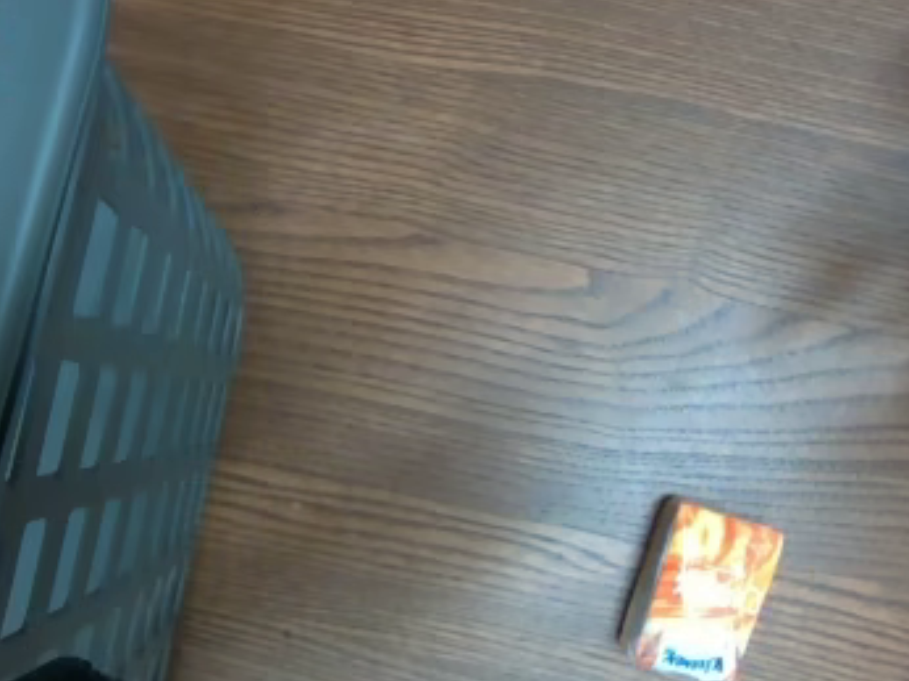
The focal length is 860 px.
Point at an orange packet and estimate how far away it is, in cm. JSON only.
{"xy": [710, 561], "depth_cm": 37.7}
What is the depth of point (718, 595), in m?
0.376
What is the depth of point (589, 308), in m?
0.407
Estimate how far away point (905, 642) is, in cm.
41.1
